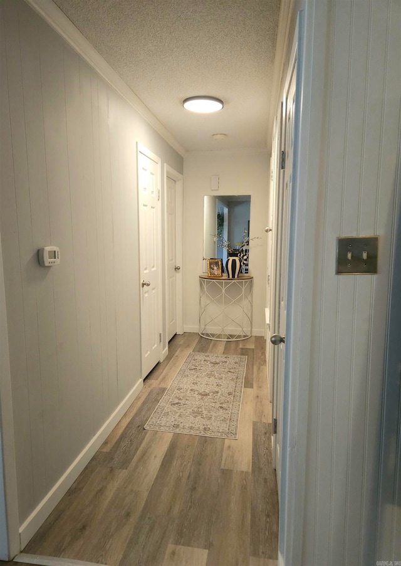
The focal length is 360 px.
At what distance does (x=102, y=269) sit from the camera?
7.59ft

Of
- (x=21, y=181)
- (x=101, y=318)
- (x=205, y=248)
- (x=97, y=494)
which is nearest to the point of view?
(x=21, y=181)

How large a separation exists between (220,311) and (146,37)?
3418 millimetres

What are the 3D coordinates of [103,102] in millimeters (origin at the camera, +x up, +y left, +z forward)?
(1135, 613, 2271)

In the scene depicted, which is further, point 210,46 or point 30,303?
point 210,46

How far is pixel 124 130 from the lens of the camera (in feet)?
8.70

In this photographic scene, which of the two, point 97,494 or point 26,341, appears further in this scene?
point 97,494

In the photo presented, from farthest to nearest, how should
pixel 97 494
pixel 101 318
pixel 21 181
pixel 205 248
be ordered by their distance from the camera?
pixel 205 248 → pixel 101 318 → pixel 97 494 → pixel 21 181

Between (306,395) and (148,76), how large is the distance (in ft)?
7.44

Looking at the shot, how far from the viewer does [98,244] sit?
7.36 feet

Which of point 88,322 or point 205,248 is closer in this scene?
point 88,322

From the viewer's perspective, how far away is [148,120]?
10.4ft

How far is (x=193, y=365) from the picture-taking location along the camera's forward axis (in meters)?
3.73

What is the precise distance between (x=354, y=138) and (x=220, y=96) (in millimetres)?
2079

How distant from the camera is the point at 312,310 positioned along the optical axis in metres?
1.07

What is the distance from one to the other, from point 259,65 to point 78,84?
1110 mm

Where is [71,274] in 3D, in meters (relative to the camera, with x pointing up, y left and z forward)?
(0.05, 0.69, 1.92)

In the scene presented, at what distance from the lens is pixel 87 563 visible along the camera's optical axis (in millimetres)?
1459

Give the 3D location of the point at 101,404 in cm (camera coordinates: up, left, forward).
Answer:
(-78, 64, 232)

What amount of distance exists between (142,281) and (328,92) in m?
2.41

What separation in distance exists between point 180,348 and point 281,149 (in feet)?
9.21

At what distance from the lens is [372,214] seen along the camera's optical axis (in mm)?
1018

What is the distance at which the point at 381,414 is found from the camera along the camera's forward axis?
106 cm
